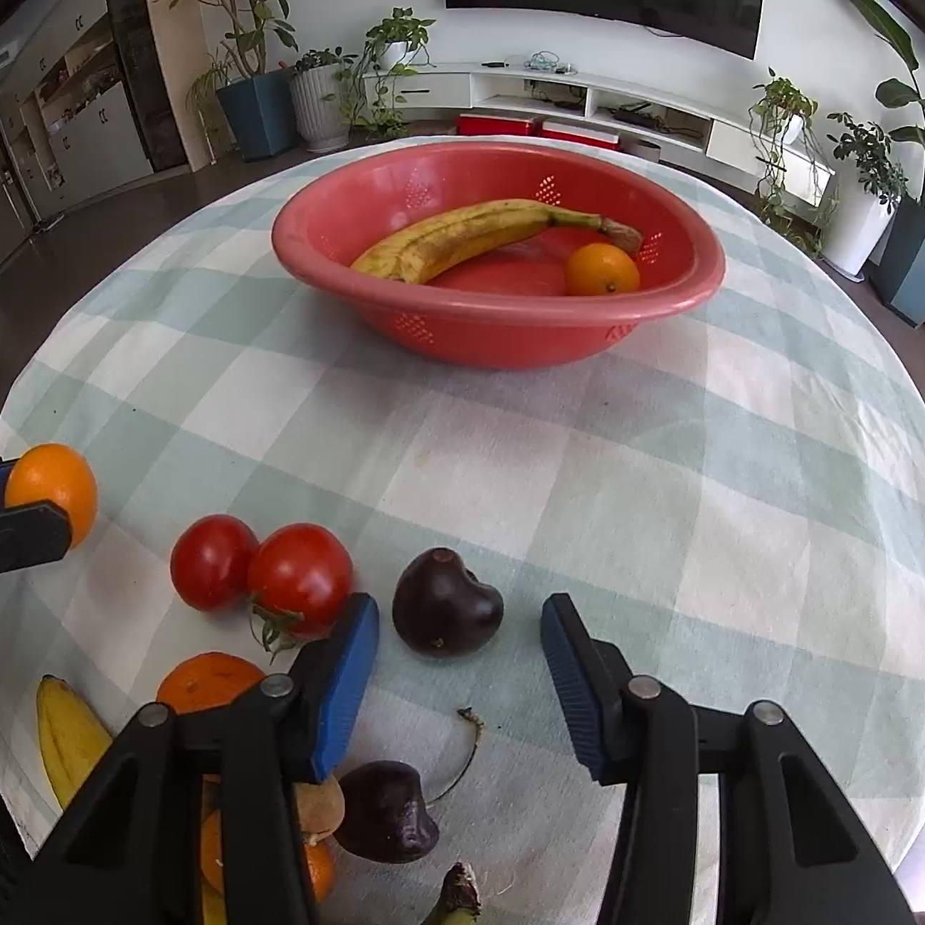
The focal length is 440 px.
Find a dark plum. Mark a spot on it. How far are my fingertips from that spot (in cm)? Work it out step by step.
Where the fingertips would meet: pixel (462, 614), depth ≈ 12.9 cm
Dark plum: pixel (447, 611), depth ≈ 11.0 cm
Ahead = object depth - fingertip depth = 11.0 - 12.9 = -1.9 cm
Right of the fingertips ≈ -0.4 cm
Down from the fingertips ≈ -0.6 cm
Distance = √(ahead² + right² + down²) = √((-1.9)² + (-0.4)² + (-0.6)²) = 2.0 cm
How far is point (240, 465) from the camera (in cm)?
15.7
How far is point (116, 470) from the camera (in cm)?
15.8
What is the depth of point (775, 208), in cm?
106.3
